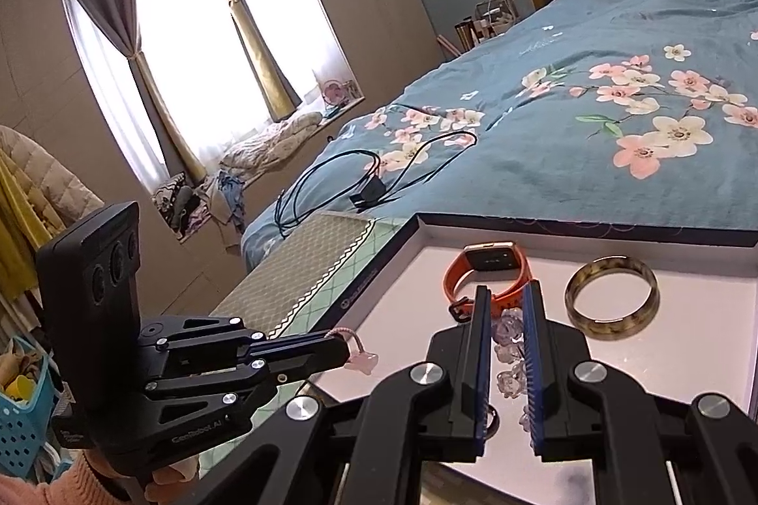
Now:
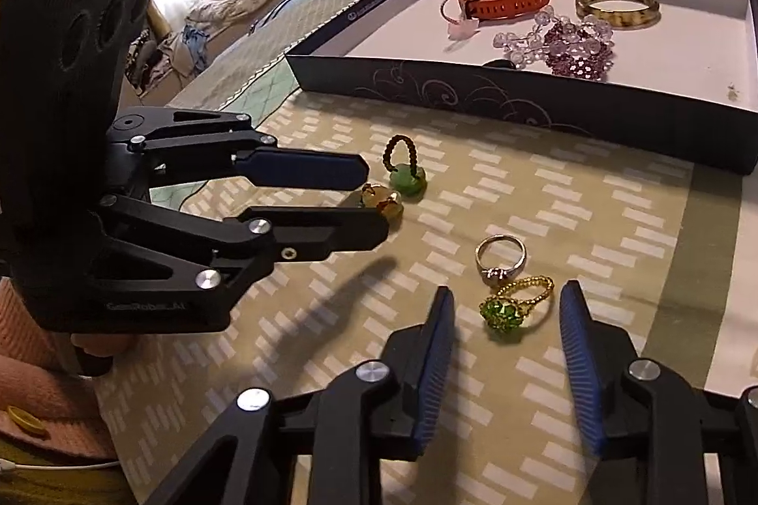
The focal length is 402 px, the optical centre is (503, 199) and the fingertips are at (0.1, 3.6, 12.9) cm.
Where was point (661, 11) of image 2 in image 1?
[659, 294]
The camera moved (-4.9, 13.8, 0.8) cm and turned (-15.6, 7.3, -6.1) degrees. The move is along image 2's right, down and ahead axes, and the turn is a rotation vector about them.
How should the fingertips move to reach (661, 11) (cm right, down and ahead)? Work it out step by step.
Same point in image 1: (659, 294)
Lens distortion: too large to triangulate
Depth by eye ≈ 25.9 cm
Right of the camera ≈ 11.8 cm
Down from the camera ≈ -14.0 cm
Offset = (right, down, depth) − fingertips = (11.8, -14.0, 25.9) − (0.1, 3.6, 12.9) = (11.7, -17.6, 13.0) cm
Would closing now pinch that exact spot? no
